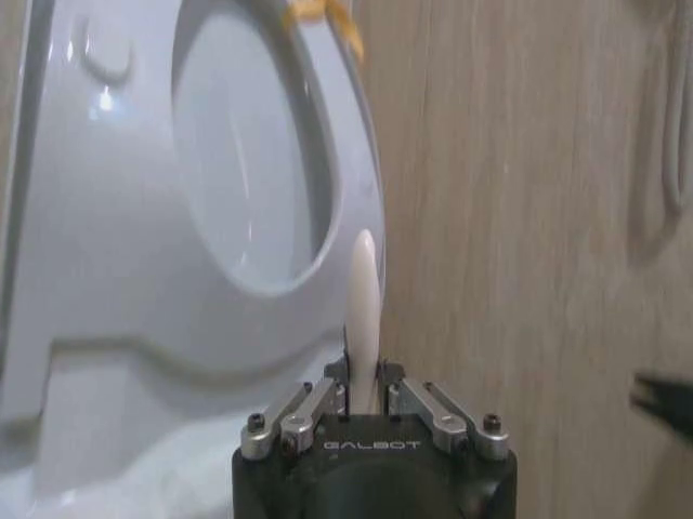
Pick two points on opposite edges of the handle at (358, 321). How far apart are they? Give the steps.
True size ≈ 2.1 cm
Edges: (345, 321), (380, 321)
Apparent size = 380 − 345 = 35 px
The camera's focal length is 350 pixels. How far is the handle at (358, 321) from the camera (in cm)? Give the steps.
Depth = focal length × true size ÷ apparent size = 350 × 2.1 ÷ 35 = 21.0 cm
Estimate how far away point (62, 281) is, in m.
0.22
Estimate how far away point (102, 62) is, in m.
0.24
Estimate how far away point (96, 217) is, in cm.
23.5
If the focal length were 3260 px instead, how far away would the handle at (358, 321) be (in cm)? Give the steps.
Depth = focal length × true size ÷ apparent size = 3260 × 2.1 ÷ 35 = 195.6 cm
